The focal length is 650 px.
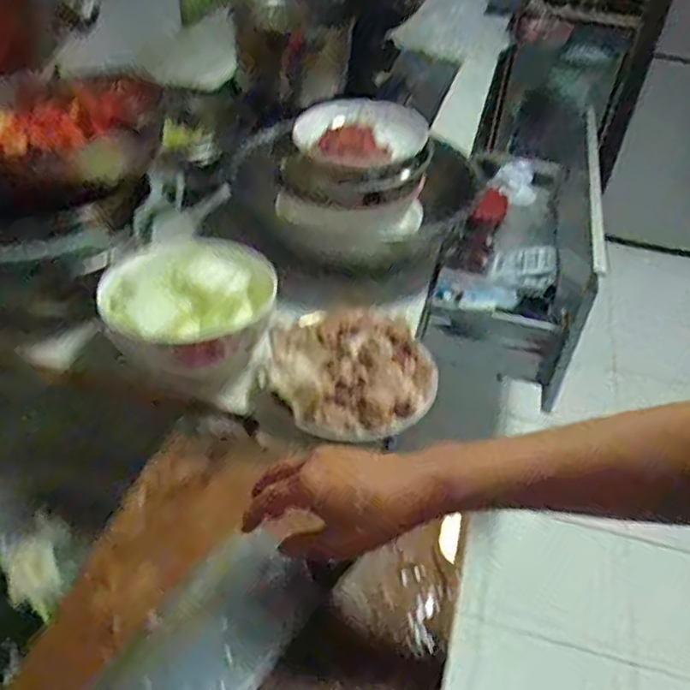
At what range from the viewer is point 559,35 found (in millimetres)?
2514

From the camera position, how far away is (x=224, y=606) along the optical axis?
46.1 centimetres

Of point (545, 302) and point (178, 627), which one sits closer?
point (178, 627)

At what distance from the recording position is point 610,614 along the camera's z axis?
4.375 feet

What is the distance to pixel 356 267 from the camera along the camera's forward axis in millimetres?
805

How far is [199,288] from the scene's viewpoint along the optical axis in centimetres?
65.8

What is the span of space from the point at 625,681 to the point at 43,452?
45.93 inches

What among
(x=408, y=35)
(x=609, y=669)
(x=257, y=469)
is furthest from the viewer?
(x=408, y=35)

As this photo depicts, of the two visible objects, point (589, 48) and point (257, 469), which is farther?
point (589, 48)

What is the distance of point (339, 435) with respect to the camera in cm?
60.2

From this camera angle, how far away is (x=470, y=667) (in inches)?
49.82

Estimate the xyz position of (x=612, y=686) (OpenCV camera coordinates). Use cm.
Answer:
(51.9, 66.2, 126.5)

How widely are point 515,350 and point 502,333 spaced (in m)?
0.044

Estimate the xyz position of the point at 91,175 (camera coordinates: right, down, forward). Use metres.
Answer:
(-0.282, -0.189, 0.724)

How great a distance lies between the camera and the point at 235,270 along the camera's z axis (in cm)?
70.7

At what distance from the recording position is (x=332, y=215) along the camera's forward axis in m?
0.792

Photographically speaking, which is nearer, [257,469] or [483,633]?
[257,469]

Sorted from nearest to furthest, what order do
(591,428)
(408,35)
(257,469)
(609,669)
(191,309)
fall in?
1. (591,428)
2. (257,469)
3. (191,309)
4. (609,669)
5. (408,35)

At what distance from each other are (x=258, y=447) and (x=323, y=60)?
2.544 ft

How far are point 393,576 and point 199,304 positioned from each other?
318 millimetres

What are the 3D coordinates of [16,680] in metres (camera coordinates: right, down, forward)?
(-0.212, 0.216, 0.421)

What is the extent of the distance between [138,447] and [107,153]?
33.0 centimetres

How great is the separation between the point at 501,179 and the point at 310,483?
4.243 ft
